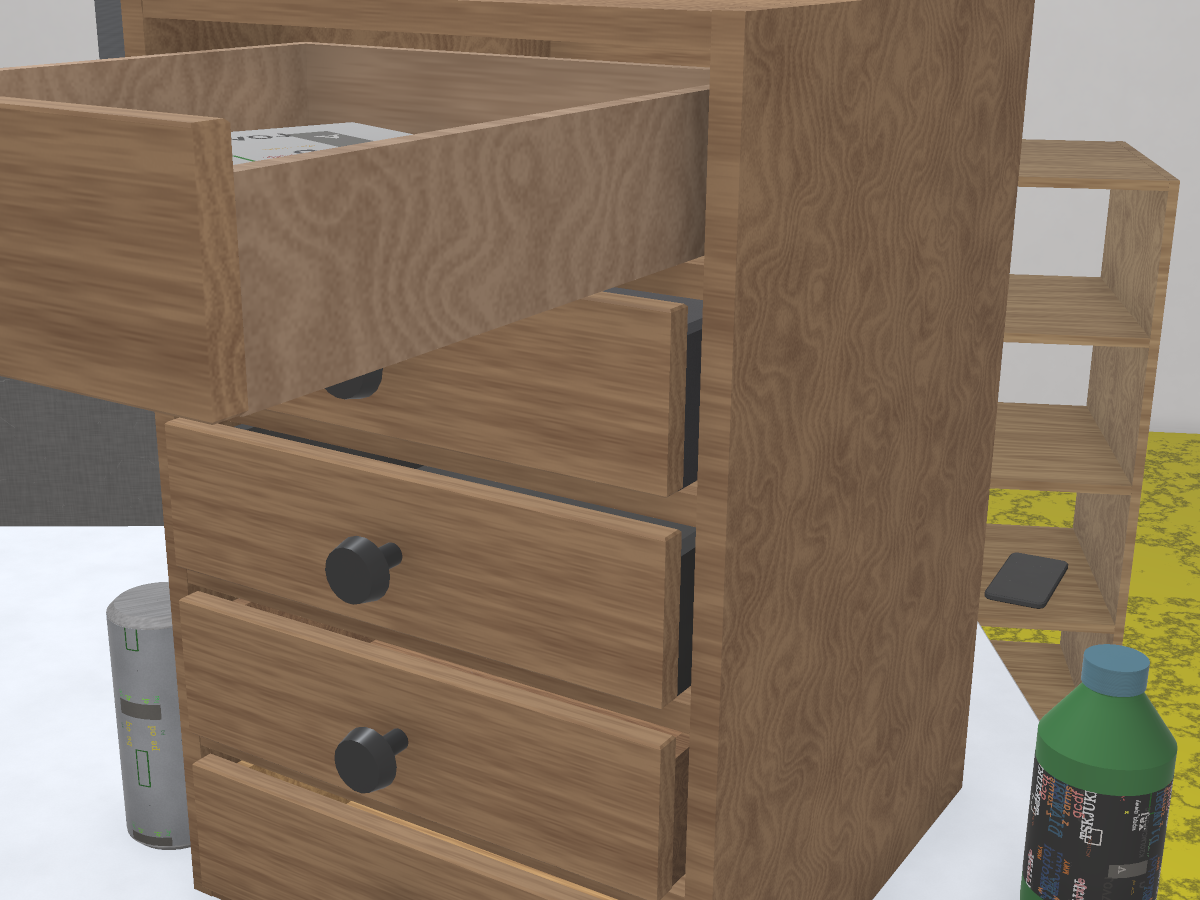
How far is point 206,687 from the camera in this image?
29.21 inches

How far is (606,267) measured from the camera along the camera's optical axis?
0.515 m

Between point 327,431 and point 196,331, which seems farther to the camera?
point 327,431

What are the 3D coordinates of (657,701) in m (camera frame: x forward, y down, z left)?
(0.602, 0.095, -0.022)

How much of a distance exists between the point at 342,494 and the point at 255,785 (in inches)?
6.65

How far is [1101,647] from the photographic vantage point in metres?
0.768

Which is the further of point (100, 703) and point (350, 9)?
point (100, 703)

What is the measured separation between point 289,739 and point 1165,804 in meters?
0.412

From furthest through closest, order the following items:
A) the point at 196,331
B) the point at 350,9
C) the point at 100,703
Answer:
1. the point at 100,703
2. the point at 350,9
3. the point at 196,331

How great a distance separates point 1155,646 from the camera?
8.712 feet

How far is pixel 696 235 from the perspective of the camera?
1.849 ft

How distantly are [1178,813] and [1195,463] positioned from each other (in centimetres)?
156.5

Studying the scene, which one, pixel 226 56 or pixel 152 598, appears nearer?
pixel 226 56

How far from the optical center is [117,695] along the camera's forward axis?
0.818 metres

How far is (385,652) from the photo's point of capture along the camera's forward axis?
2.243 feet

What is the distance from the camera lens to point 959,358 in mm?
770

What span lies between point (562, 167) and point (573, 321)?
101 millimetres

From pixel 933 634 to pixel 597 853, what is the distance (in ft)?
0.828

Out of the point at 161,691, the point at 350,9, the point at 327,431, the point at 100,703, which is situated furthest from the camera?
the point at 100,703

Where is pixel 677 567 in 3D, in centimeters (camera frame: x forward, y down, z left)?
(59.3, 4.4, -2.9)

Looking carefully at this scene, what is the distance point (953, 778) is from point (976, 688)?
0.146 meters

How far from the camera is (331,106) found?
2.393 feet

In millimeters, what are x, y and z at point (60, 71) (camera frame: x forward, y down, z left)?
(616, -146, 208)
